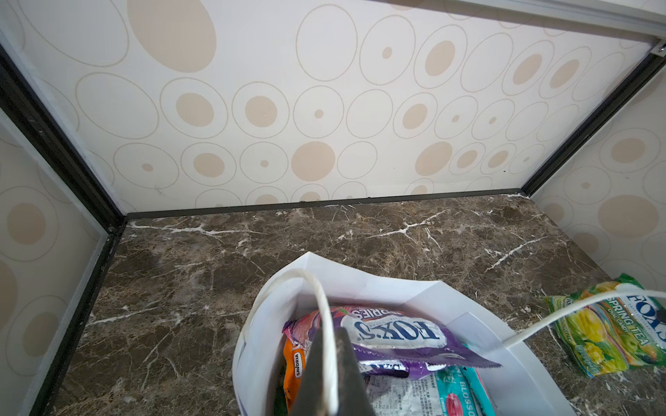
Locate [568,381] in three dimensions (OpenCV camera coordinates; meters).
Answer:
(0.420, 0.288, 0.409)

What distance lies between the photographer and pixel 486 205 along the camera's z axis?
69.3cm

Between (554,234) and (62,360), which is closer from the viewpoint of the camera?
(62,360)

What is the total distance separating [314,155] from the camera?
53.7 cm

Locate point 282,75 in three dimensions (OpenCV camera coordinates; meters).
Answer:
(-0.083, -0.214, 0.400)

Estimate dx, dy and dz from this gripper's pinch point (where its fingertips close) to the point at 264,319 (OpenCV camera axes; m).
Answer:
(-0.048, 0.027, 0.075)

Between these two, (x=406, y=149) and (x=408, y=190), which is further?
(x=408, y=190)

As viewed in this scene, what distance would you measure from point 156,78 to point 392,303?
449 mm

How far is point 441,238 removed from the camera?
583mm

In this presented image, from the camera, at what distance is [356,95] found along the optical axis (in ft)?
1.509

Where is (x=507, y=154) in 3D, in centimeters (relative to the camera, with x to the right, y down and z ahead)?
(52.5, -14.6, 68.7)

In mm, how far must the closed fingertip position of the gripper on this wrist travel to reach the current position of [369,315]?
108

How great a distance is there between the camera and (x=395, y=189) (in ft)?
2.247

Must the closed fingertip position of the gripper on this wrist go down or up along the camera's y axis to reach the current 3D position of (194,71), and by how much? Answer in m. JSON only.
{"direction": "up", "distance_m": 0.251}

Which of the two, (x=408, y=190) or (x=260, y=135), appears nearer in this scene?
(x=260, y=135)

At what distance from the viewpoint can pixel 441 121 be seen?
552mm

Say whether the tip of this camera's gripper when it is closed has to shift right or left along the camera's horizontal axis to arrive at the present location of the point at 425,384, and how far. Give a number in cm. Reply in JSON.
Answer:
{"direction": "right", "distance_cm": 7.5}

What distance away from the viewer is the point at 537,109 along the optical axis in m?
0.590

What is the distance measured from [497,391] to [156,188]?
61.5cm

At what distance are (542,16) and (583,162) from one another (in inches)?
18.69

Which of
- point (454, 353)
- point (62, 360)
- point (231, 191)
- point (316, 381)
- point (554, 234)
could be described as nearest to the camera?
point (316, 381)

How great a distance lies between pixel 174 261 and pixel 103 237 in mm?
195

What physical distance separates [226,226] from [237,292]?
0.151 m

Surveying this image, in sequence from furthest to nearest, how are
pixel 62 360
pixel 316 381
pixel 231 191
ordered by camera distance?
pixel 231 191 > pixel 62 360 > pixel 316 381

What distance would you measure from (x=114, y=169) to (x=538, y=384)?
652 millimetres

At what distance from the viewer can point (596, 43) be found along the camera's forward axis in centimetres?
49.7

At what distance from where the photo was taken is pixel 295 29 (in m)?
0.359
